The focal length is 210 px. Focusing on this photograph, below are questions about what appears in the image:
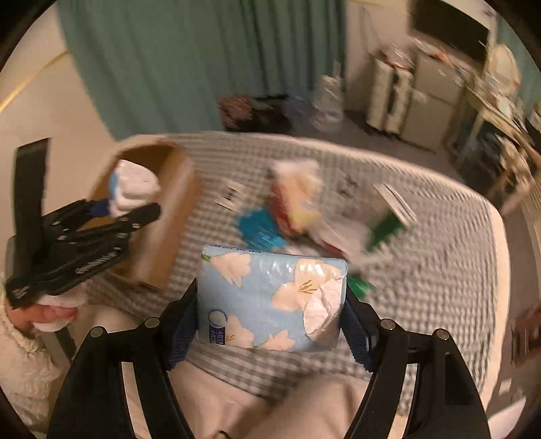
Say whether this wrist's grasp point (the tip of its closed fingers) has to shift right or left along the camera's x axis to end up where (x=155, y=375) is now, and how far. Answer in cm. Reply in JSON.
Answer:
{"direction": "left", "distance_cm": 3.7}

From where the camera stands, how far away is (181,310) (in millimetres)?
81

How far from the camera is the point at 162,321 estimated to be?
7.2cm

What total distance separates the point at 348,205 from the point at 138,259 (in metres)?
0.422

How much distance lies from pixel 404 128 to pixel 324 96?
70.9cm

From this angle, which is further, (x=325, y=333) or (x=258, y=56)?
(x=258, y=56)

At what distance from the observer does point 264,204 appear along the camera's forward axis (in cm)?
45.6

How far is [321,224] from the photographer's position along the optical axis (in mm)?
366

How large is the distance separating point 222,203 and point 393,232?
364mm

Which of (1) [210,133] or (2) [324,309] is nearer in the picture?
(2) [324,309]

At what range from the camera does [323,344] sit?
9.1cm

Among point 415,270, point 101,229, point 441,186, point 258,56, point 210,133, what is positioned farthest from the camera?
point 258,56

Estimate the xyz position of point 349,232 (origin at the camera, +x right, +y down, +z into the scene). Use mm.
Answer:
(132, 10, 335)

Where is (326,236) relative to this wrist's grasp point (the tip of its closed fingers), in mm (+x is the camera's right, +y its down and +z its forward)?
(95, -19, 218)

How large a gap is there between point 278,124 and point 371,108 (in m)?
0.774

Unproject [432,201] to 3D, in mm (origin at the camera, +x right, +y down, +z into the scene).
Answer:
(388, -60, 384)

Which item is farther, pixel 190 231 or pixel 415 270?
pixel 190 231

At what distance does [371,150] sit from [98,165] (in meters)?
1.735

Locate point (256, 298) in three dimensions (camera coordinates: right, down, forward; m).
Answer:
(-0.007, 0.034, 0.094)

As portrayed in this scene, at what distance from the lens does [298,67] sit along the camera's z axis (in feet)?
5.165

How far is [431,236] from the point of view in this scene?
35.8 cm

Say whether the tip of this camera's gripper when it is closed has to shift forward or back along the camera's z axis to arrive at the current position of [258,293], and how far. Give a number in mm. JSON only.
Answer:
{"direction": "back", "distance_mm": 35}

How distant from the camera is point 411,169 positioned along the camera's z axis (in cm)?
43.8

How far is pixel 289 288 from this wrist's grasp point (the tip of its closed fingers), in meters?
0.035

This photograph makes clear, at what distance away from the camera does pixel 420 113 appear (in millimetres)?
1113

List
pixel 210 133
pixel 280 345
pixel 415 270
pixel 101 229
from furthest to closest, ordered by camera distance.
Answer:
pixel 210 133
pixel 415 270
pixel 101 229
pixel 280 345

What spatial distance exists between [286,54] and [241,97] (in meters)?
0.637
